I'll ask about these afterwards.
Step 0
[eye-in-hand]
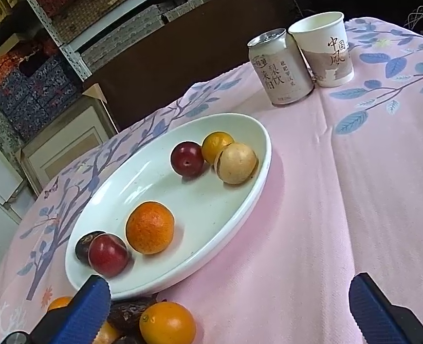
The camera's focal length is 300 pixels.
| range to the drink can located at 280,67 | 34.8 cm. |
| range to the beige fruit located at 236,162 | 27.6 cm. |
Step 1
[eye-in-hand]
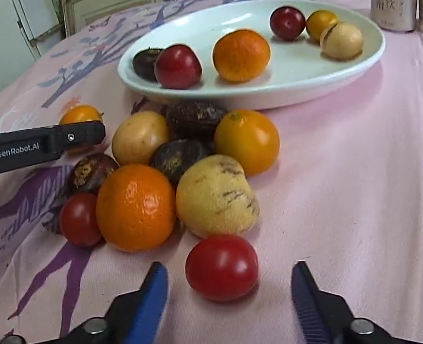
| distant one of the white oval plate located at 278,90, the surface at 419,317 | The white oval plate located at 278,90. |
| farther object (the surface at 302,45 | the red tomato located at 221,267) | The surface at 302,45. |
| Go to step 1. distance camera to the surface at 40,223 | 19.4 cm. |
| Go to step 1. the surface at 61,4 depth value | 125.6 cm. |
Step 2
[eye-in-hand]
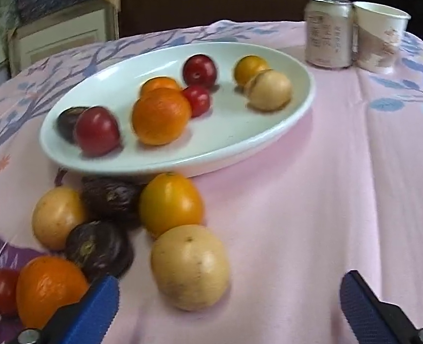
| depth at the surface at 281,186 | 19.9 cm. |
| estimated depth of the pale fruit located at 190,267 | 12.6 cm. |
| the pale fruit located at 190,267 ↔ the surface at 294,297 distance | 5.6 cm. |
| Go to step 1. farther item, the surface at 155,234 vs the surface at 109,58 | The surface at 109,58. |
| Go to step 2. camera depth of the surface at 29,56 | 118.9 cm. |
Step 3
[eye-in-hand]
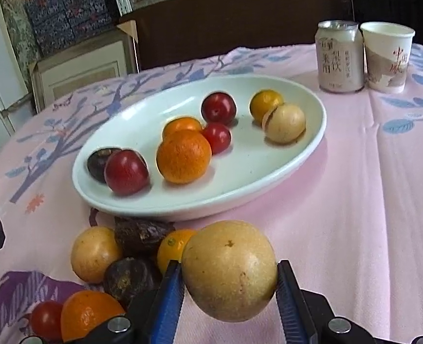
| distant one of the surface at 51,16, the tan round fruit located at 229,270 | The surface at 51,16. |
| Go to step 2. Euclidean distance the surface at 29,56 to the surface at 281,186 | 148.1 cm. |
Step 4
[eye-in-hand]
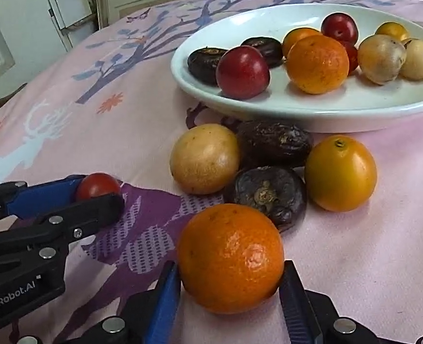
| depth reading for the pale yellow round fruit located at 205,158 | 16.3 cm. |
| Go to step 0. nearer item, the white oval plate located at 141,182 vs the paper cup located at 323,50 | The paper cup. |
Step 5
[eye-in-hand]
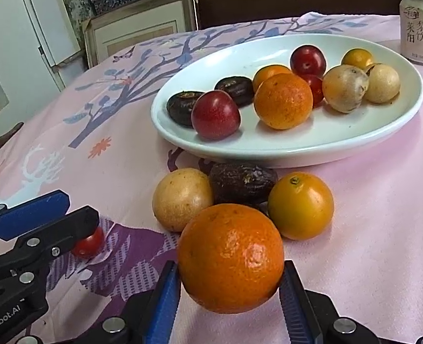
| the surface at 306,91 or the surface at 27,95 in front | The surface at 306,91. |
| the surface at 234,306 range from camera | 10.2 cm. |
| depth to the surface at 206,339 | 13.7 cm. |
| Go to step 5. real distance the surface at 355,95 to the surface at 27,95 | 144.1 cm. |
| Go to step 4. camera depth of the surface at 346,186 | 12.8 cm. |
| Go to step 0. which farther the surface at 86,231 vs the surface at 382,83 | The surface at 86,231. |
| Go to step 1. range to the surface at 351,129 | 19.1 cm. |
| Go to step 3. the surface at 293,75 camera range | 44.1 cm. |
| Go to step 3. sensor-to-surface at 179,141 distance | 24.6 cm. |
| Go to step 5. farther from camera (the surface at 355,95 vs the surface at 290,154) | The surface at 355,95. |
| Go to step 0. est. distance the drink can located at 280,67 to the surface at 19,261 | 54.4 cm. |
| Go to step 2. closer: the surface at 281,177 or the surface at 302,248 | The surface at 302,248. |
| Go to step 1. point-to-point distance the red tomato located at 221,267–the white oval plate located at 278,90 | 11.3 cm. |
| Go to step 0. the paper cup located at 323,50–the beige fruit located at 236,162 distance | 18.0 cm. |
